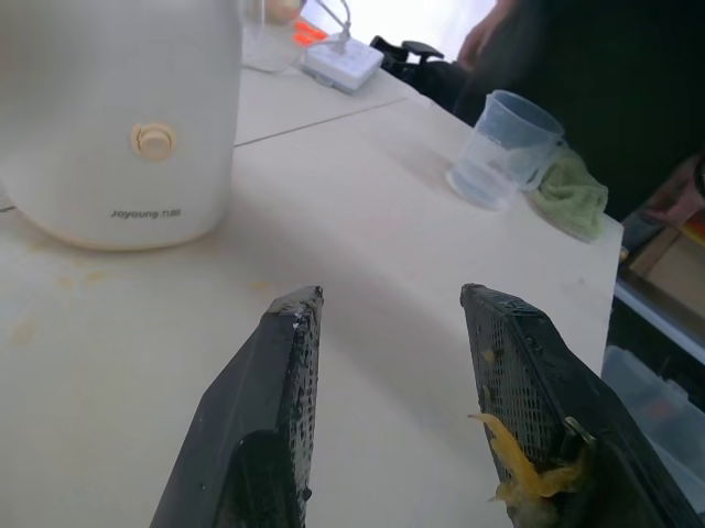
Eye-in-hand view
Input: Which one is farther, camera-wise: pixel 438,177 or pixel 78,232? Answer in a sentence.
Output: Of pixel 438,177 and pixel 78,232, the one sitting further away is pixel 438,177.
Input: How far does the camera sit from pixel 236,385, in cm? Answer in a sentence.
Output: Seen from the camera, pixel 236,385 lies at a depth of 6.7 cm.
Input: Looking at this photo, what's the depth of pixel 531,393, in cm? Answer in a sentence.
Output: The range from the camera to pixel 531,393 is 6.8 cm.
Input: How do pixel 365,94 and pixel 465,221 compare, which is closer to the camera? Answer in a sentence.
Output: Out of pixel 365,94 and pixel 465,221, closest to the camera is pixel 465,221.
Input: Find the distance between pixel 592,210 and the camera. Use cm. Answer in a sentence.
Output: Pixel 592,210 appears at a camera distance of 56.1 cm.
